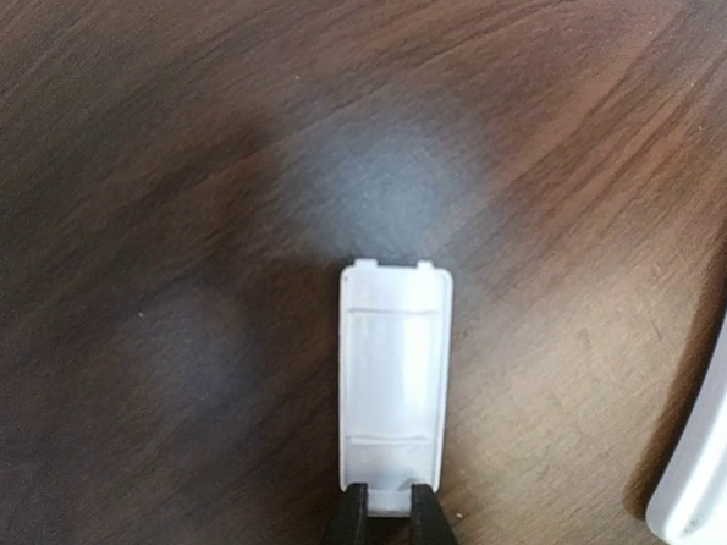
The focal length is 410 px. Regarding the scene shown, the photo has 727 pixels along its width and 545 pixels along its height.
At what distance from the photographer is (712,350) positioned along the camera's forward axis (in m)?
0.096

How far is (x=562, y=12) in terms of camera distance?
0.097 meters

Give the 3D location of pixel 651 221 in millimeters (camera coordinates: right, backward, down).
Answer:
(81, -96, -15)

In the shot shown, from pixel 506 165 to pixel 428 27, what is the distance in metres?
0.043

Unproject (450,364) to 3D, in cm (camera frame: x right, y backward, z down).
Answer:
(2.1, -9.5, 2.2)

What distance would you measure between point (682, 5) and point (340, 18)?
5.00 inches

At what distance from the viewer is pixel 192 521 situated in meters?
0.093

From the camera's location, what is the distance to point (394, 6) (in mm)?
96

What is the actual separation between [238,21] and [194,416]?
10.4 cm

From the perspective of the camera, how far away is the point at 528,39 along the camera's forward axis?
0.315 ft

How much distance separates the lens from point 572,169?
9.6cm

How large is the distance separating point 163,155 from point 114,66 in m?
0.036

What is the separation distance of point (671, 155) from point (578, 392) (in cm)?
7.7

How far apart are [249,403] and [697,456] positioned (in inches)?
4.89

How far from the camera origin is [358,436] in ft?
0.294

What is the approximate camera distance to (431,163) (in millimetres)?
95

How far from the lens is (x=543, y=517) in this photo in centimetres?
9.5

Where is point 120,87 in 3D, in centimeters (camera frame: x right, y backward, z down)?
(-6.8, -9.4, -5.2)
